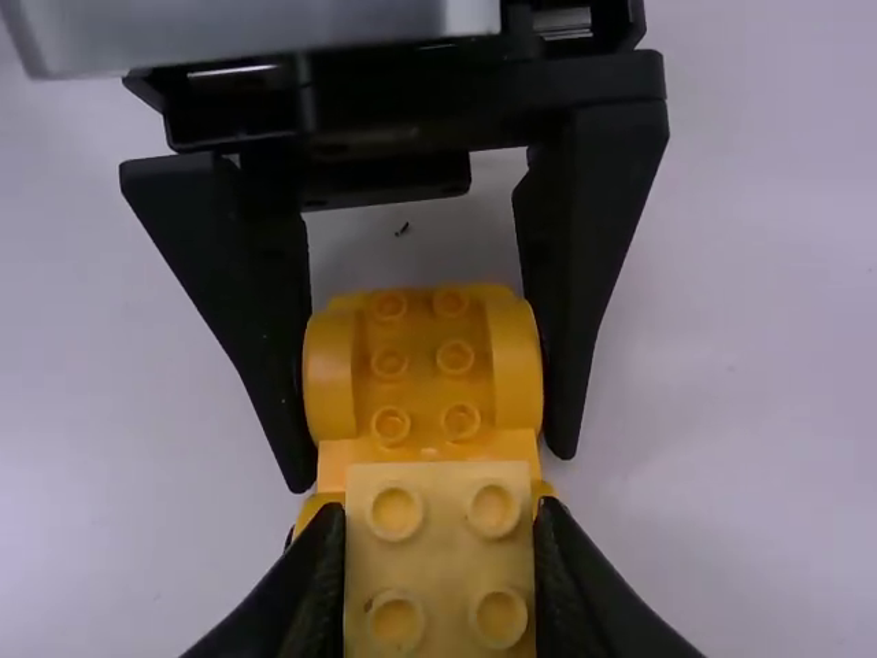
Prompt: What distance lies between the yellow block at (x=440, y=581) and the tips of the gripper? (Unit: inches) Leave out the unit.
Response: 0.4

